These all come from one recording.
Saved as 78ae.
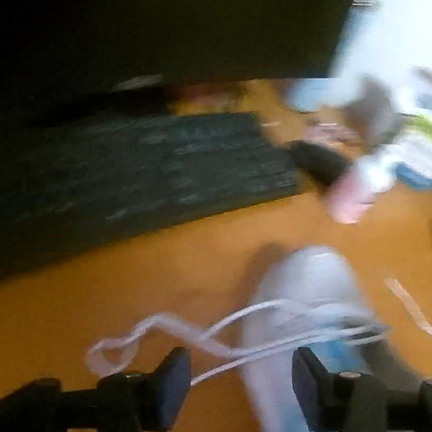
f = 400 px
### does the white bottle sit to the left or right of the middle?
right

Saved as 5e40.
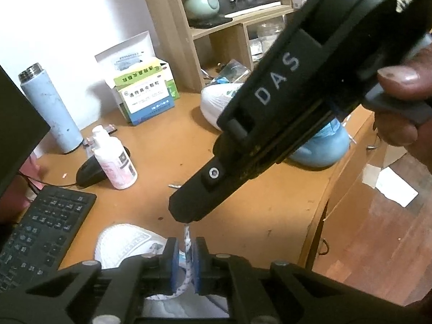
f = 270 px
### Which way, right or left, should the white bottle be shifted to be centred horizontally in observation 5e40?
right

